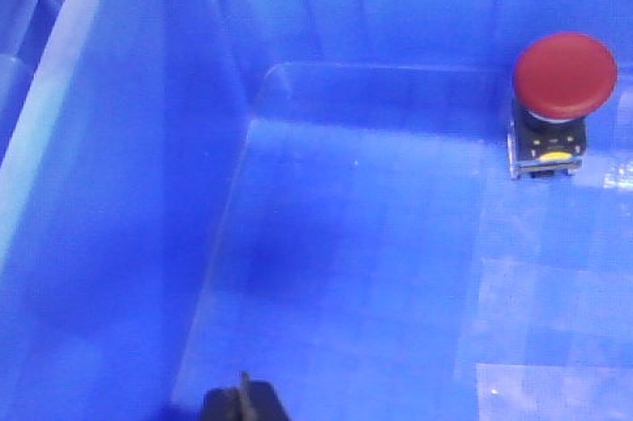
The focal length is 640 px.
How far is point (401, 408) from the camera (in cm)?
31.6
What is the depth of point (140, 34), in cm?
27.2
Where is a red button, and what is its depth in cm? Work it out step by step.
Position in the image: (567, 72)
Opposite edges: (565, 33), (565, 119)
Size in the image = 119 - 33 = 86 px
Physical size ≈ 3.7 cm
Distance from the camera = focal length · physical size / size in the image = 640 · 3.7 / 86 = 27.5 cm
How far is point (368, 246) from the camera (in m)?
0.348
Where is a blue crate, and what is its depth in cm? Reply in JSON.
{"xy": [253, 180], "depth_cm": 38.1}
